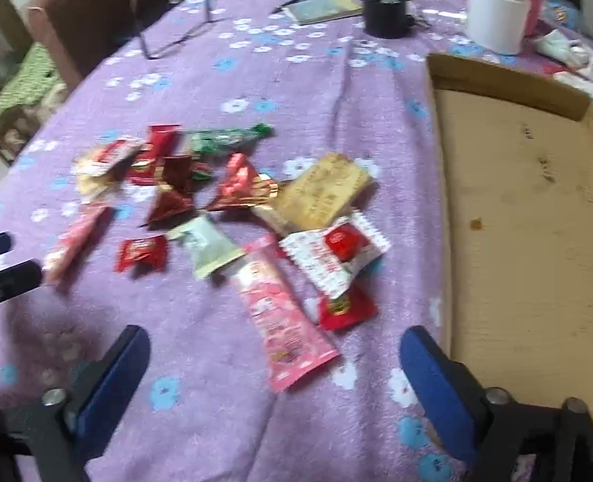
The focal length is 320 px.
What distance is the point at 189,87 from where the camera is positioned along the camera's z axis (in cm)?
33.0

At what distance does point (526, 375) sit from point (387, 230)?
5.42 inches

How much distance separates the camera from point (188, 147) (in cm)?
25.3

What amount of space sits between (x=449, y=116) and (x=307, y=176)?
0.155m

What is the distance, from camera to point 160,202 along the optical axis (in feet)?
0.738

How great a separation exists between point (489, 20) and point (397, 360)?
405 mm

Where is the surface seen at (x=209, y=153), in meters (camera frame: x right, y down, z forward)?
(-0.072, -0.073, 0.252)

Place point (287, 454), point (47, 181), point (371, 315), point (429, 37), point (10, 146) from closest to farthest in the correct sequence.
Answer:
point (287, 454)
point (371, 315)
point (47, 181)
point (429, 37)
point (10, 146)

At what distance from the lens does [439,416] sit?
73 millimetres

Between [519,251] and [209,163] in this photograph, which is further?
[209,163]

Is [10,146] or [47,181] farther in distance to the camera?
[10,146]

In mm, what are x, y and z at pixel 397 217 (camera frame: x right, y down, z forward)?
(70, -16, 215)

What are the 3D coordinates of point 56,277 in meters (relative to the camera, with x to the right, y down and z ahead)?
(-0.205, 0.033, 0.217)

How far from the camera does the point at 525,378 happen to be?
147mm

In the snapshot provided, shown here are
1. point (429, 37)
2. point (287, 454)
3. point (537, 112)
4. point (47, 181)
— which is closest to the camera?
point (287, 454)

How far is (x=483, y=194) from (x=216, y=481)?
0.267 meters

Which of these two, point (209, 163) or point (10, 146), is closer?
point (209, 163)

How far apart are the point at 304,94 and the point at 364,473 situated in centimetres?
31.3

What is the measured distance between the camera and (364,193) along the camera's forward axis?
0.228 meters

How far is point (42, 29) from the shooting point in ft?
2.555

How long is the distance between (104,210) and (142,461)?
0.711 feet

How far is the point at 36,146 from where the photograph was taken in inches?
12.83

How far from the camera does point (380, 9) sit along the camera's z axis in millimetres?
305
